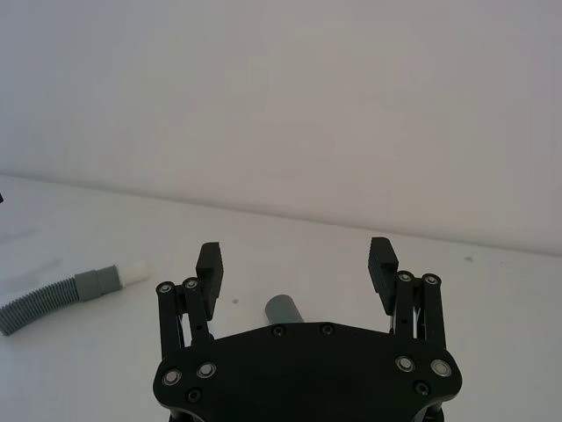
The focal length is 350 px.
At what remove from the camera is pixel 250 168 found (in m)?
0.455

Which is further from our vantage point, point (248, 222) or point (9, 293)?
point (248, 222)

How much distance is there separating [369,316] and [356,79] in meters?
0.241

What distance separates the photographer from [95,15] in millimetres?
396

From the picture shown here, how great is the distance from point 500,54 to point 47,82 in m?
0.537

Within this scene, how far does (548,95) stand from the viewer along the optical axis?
1.069ft

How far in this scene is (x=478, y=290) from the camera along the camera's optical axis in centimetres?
36.2

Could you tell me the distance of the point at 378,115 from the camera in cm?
37.5

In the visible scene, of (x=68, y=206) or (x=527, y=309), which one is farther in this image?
(x=68, y=206)

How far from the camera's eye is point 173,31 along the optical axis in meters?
0.384

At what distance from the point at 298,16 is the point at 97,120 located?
31.2 centimetres

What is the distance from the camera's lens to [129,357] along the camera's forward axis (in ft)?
0.942

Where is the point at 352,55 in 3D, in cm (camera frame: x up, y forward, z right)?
(15.7, 34.9, 7.1)

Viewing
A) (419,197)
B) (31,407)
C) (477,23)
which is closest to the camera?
(31,407)

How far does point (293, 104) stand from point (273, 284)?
20.2 centimetres

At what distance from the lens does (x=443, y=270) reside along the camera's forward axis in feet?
1.273

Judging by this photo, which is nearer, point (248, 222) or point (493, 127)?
point (493, 127)

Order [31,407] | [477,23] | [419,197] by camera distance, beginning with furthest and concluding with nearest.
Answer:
[419,197] → [477,23] → [31,407]

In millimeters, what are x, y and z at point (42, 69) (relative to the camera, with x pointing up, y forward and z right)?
(186, 449, -316)

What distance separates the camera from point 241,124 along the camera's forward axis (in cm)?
42.4

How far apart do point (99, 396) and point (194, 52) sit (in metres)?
0.350

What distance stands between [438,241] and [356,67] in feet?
0.770

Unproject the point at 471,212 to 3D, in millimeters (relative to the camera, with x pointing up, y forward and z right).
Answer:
(-2, 409, 225)
